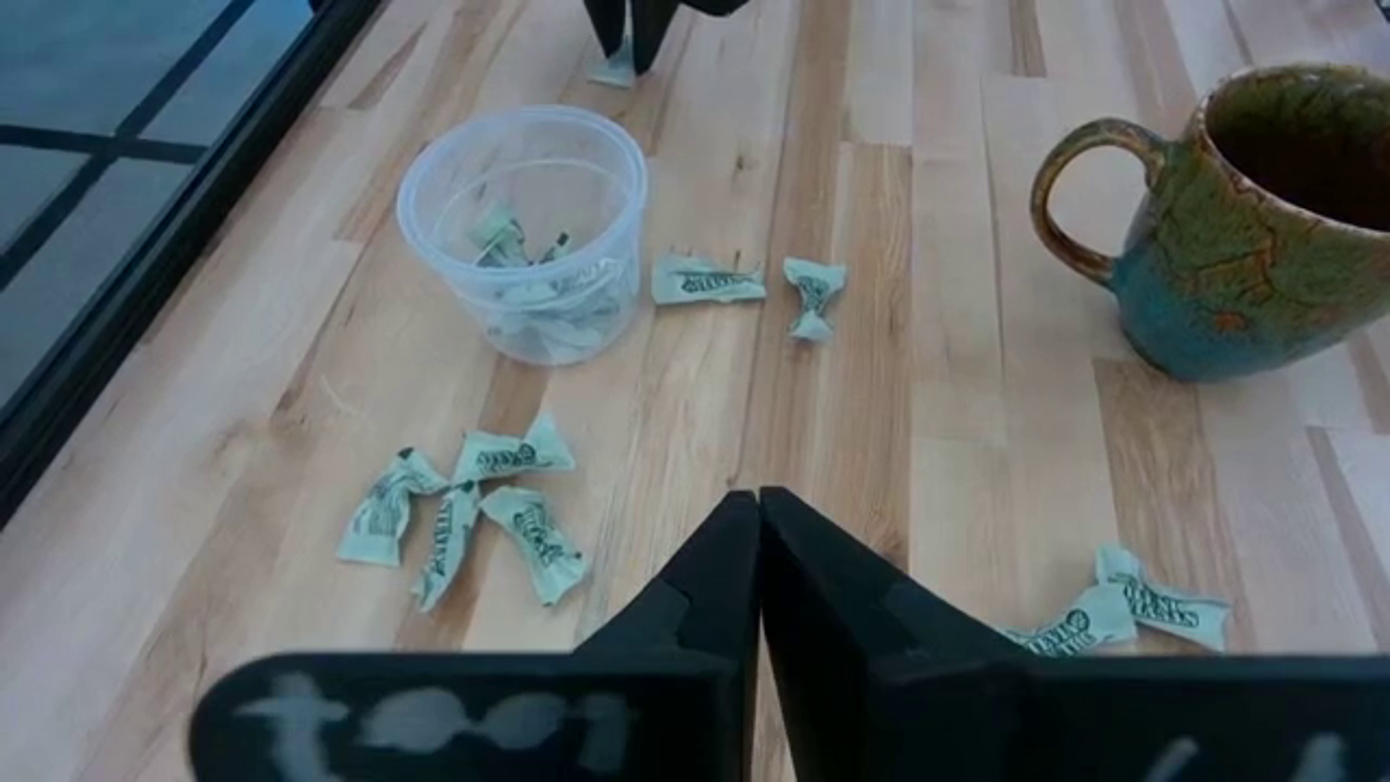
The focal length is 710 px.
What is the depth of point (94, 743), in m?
0.26
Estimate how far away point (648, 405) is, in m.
0.34
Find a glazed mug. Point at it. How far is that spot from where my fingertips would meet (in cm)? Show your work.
Where the fingertips would meet: at (765, 521), depth ~ 11.0 cm
Glazed mug: at (1247, 274), depth ~ 26.1 cm
Forward = object depth - fingertip depth = 26.1 - 11.0 = 15.1 cm
Right of the fingertips ~ 19.5 cm
Down from the fingertips ~ -6.6 cm
Straight-line distance = sqrt(forward**2 + right**2 + down**2) = sqrt(15.1**2 + 19.5**2 + (-6.6)**2) = 25.5 cm
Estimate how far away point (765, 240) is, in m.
0.39
